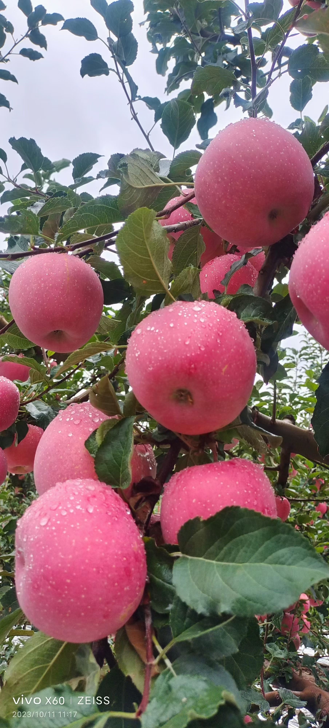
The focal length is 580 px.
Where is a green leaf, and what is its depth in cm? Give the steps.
Pixel: (144, 253)
Endpoints: (137, 210), (151, 293)
Apparent span = √((151 - 137)² + (293 - 210)²) = 84 px
Actual span ≈ 6.5 cm
Distance from the camera = focal length × actual span / apparent span = 580 × 6.5 / 84 = 44.9 cm
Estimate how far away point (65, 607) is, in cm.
33.0
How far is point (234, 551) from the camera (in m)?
0.34
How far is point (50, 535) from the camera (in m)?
0.34
